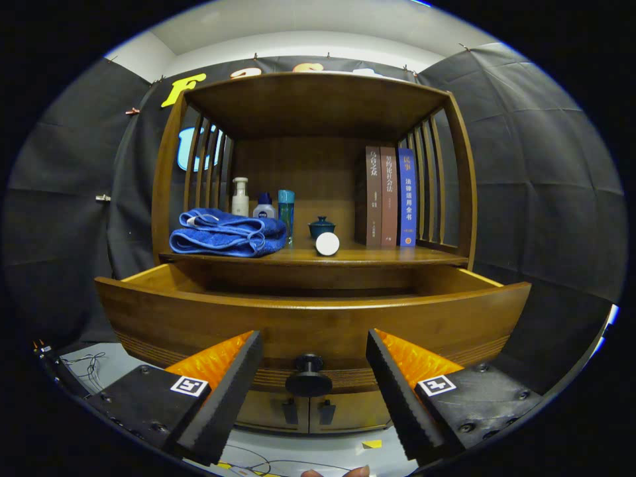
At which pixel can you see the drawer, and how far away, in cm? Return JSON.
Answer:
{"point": [312, 318], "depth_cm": 15}
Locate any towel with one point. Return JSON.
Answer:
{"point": [227, 233]}
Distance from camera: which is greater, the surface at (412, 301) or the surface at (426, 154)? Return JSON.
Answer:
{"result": "surface at (426, 154)"}
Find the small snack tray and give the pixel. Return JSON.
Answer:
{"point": null}
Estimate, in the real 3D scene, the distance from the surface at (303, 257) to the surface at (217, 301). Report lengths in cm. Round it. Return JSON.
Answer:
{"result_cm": 18}
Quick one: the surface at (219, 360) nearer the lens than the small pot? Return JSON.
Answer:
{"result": true}
